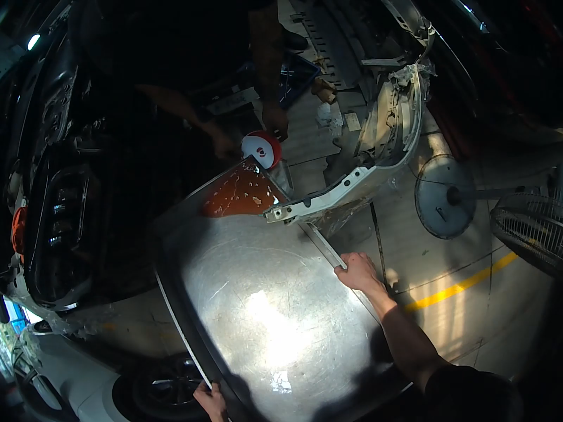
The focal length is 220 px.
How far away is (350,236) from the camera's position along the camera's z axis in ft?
3.362

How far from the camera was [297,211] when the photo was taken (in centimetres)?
45.1

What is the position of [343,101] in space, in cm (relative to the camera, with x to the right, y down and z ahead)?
(33.3, -58.4, 102.0)

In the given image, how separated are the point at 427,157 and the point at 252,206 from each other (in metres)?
0.972

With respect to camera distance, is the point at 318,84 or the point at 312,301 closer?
the point at 312,301

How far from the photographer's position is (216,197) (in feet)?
2.392

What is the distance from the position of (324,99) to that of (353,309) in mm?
1013

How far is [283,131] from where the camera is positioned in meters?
0.714

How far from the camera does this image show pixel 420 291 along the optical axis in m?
0.987

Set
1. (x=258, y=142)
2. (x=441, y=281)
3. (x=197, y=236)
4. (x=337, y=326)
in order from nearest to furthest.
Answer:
1. (x=337, y=326)
2. (x=197, y=236)
3. (x=258, y=142)
4. (x=441, y=281)

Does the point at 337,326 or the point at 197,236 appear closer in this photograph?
the point at 337,326

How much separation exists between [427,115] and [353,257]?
104.0cm

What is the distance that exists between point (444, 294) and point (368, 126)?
1049mm

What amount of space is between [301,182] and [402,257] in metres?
0.679

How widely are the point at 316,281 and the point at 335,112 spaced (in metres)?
0.880

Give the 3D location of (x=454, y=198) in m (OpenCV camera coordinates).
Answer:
(0.898, -0.062, 0.857)

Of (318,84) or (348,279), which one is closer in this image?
(348,279)

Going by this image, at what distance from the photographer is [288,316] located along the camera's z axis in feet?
1.781

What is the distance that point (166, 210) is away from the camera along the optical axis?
709 millimetres

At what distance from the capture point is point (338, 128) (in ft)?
3.415

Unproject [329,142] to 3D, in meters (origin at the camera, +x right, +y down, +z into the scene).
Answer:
(0.246, -0.352, 1.061)

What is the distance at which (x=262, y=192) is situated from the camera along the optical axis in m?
0.698

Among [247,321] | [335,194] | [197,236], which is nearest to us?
[335,194]
